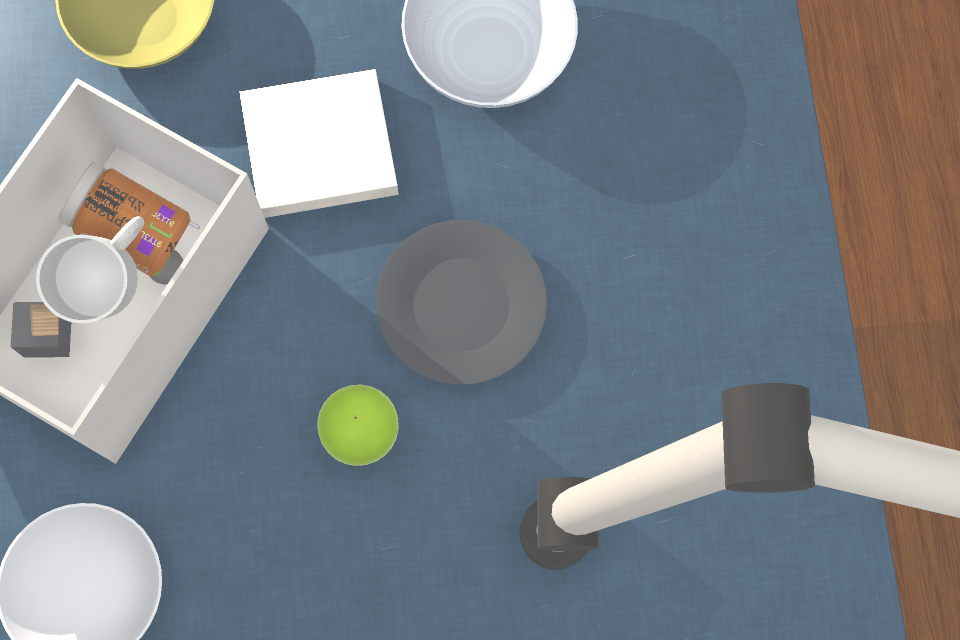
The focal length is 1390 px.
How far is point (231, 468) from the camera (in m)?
1.46
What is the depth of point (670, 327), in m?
1.51
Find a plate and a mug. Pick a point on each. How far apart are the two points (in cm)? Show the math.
Plate: at (461, 302), depth ≈ 150.6 cm
Mug: at (89, 275), depth ≈ 139.3 cm
Offset across the image ≈ 37.1 cm
Depth offset = 150.6 − 139.3 = 11.3 cm
Distance = √(offset across the image² + depth offset²) = √(37.1² + 11.3²) = 38.8 cm
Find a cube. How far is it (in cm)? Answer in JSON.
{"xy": [43, 321], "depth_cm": 141.0}
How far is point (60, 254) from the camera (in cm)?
136.7
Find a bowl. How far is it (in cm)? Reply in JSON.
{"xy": [80, 577], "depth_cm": 142.3}
